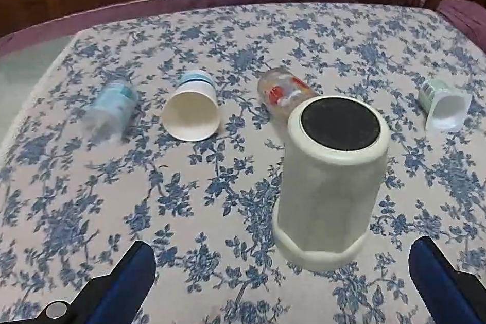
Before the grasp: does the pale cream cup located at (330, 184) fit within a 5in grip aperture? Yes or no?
yes
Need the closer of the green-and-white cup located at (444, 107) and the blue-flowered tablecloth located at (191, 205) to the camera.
the blue-flowered tablecloth
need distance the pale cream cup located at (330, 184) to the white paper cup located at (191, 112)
9.0in
